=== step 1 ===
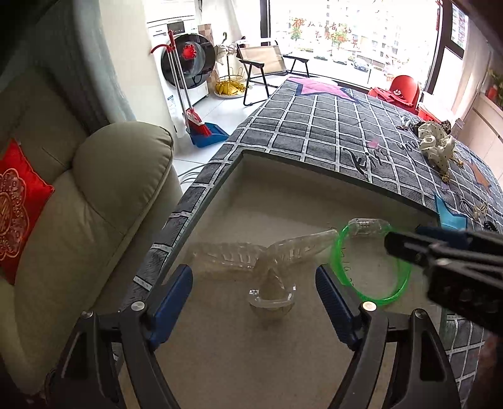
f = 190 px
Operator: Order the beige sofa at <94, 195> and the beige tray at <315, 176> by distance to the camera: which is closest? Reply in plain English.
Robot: Looks like the beige tray.
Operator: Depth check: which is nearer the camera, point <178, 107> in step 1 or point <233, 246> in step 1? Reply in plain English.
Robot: Point <233, 246> in step 1 is in front.
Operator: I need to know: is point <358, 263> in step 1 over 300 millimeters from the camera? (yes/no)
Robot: no
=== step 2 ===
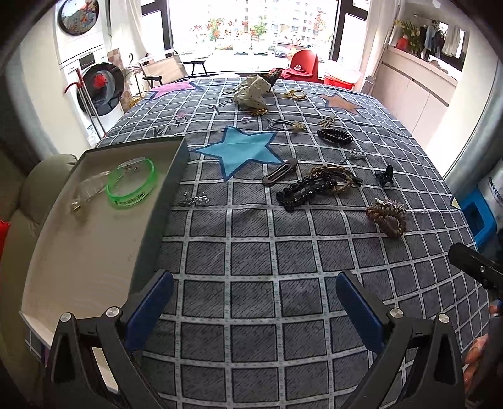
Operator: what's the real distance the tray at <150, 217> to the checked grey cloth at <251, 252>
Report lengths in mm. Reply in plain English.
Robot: I'd say 99 millimeters.
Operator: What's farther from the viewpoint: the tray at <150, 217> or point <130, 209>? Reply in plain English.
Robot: I'd go with point <130, 209>.
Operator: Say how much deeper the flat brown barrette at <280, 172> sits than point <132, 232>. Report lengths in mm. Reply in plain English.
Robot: The gap is 57 millimeters.
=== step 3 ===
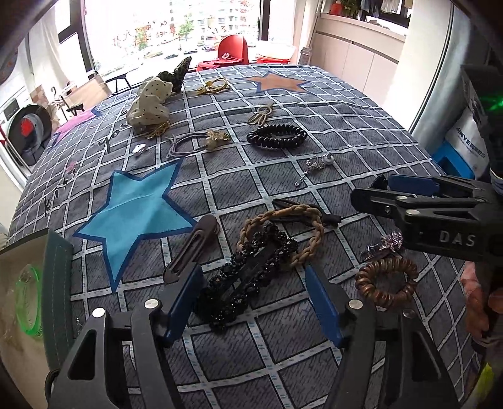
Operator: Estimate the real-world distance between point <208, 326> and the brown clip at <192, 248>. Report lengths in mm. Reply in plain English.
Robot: Straight line: 54 millimeters.
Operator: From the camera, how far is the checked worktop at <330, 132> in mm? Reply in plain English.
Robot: Roughly 214 millimeters from the viewpoint.
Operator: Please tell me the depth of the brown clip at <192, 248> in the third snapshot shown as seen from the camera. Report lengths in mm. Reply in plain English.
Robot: Looks like 129 millimeters.
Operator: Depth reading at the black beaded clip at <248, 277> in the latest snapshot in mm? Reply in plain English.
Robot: Depth: 115 millimeters.
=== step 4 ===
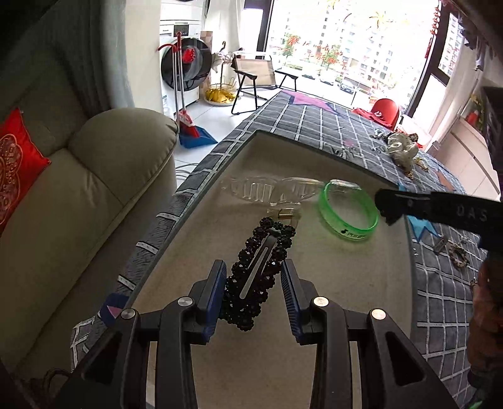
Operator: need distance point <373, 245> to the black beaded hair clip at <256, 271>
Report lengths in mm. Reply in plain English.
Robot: 143 millimeters or so.
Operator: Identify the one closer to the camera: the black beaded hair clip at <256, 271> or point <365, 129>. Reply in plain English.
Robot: The black beaded hair clip at <256, 271> is the nearer one.
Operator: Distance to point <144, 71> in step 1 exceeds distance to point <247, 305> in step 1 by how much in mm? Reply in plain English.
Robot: Approximately 490 millimeters.
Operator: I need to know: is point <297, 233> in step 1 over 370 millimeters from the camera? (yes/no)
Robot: no
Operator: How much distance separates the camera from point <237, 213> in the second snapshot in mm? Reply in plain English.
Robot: Around 203 millimeters.
